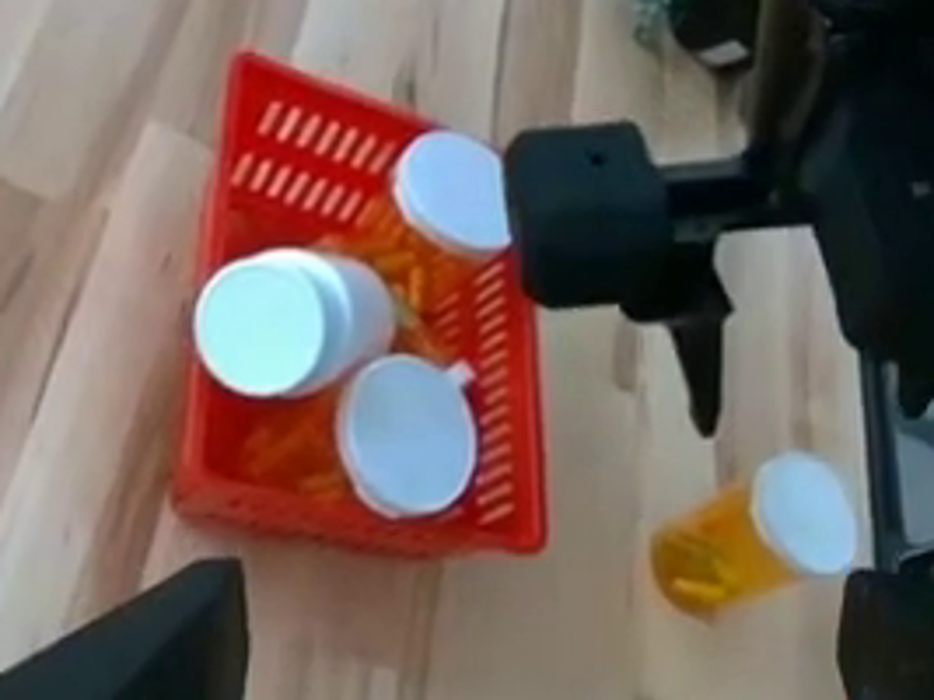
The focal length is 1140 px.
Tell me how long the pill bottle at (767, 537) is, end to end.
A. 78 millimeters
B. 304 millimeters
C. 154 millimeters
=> A
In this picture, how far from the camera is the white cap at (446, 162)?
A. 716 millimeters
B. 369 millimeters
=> B
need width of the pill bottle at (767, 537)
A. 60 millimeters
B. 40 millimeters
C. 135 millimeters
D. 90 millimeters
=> B
